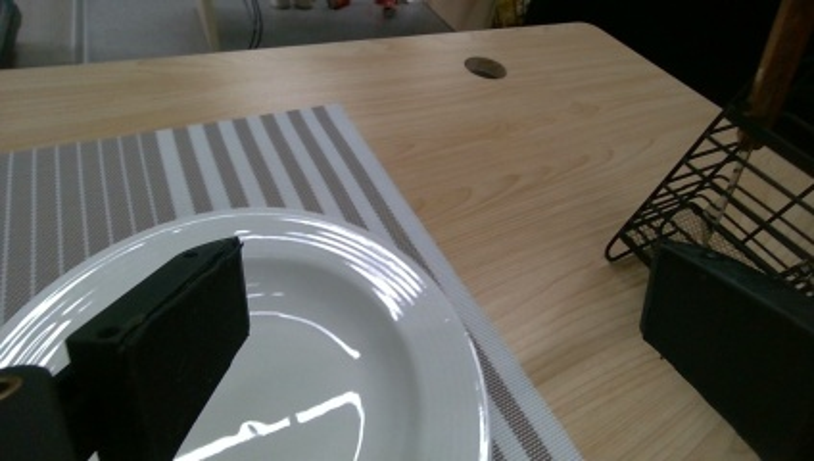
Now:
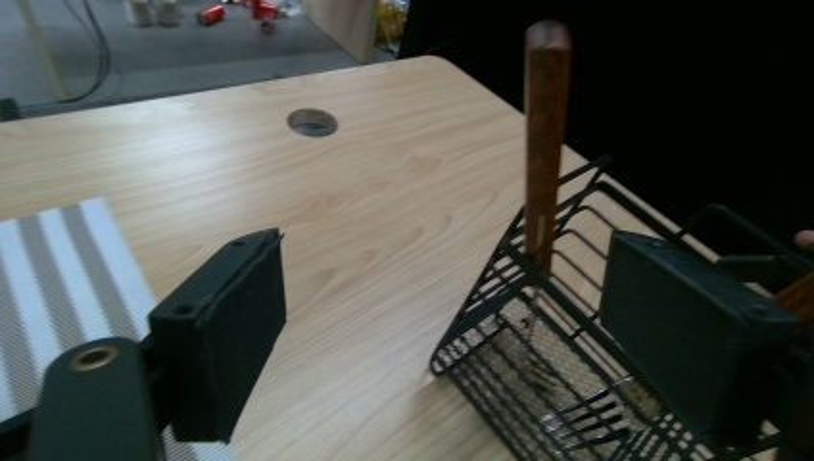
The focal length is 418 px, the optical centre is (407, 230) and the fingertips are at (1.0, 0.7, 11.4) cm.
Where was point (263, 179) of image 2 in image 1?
[453, 105]
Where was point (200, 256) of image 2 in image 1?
[414, 151]
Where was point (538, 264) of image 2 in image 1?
[769, 124]
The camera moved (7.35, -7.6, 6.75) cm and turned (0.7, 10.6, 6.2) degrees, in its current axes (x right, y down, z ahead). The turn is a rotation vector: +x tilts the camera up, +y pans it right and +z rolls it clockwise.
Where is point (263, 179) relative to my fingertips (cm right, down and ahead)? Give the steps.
Match in image 1: (453, 105)
Lens distortion: small
Corrected for the turn = (453, 105) rotated by (-0.7, -10.6, -6.2) degrees = (362, 111)
Shift in x = 362 − 263 = 99 px
Pixels from centre = 362 − 407 = -45 px
Depth = (focal length × move right − pixels from centre × move ahead) ÷ shift = (418 × 7.35 − (-45) × 6.75) ÷ 99 = (3072.3 − (-303.75)) ÷ 99 = 3376.05 ÷ 99 = 34.1 cm
Right of the camera = (x − centre x) × depth ÷ focal length = (263 − 407) × 34.1 ÷ 418 = -11.7 cm
Down from the camera = (y − centre y) × depth ÷ focal length = (179 − 230) × 34.1 ÷ 418 = -4.2 cm
Offset = (right, down, depth) − fingertips = (-11.7, -4.2, 34.1) − (1.0, 0.7, 11.4) = (-12.7, -4.9, 22.7) cm
Is that point where the fingertips would close? no
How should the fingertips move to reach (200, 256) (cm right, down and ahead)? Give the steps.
Match in image 1: (414, 151)
Lens distortion: small
Corrected for the turn = (414, 151) rotated by (-0.7, -10.6, -6.2) degrees = (328, 159)
Shift in x = 328 − 200 = 128 px
Pixels from centre = 328 − 407 = -79 px
Depth = (focal length × move right − pixels from centre × move ahead) ÷ shift = (418 × 7.35 − (-79) × 6.75) ÷ 128 = (3072.3 − (-533.25)) ÷ 128 = 3605.55 ÷ 128 = 28.2 cm
Right of the camera = (x − centre x) × depth ÷ focal length = (200 − 407) × 28.2 ÷ 418 = -14.0 cm
Down from the camera = (y − centre y) × depth ÷ focal length = (256 − 230) × 28.2 ÷ 418 = 1.8 cm
Offset = (right, down, depth) − fingertips = (-14.0, 1.8, 28.2) − (1.0, 0.7, 11.4) = (-15.0, 1.1, 16.8) cm
Is that point where the fingertips would close? no
